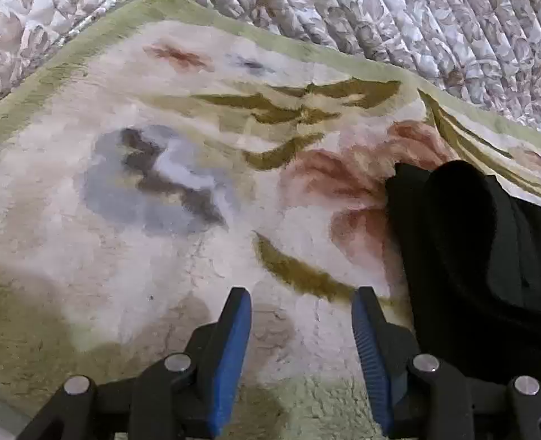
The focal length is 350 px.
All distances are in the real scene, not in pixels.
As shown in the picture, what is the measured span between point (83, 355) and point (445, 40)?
56.3cm

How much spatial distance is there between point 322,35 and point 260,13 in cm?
9.5

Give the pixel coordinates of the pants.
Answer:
[490, 247]

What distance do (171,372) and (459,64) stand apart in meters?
0.557

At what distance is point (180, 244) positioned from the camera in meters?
0.162

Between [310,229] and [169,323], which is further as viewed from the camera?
[310,229]

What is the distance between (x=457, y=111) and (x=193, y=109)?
0.361 meters

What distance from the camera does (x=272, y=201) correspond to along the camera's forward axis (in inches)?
8.36

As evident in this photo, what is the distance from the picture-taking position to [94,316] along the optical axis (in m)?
0.128

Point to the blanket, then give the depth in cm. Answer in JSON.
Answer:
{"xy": [107, 185], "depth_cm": 17.0}

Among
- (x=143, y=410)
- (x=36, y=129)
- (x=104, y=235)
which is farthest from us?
(x=36, y=129)

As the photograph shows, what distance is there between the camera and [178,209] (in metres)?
0.176

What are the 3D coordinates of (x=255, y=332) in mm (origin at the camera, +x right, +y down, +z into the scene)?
(-7, 49, 145)

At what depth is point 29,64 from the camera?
0.204m

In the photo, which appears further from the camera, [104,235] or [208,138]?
[208,138]

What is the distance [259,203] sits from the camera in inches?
8.16

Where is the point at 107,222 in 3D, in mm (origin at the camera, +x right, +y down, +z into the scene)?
(-79, 2, 155)

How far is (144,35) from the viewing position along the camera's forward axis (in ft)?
0.936

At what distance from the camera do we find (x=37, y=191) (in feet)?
0.494
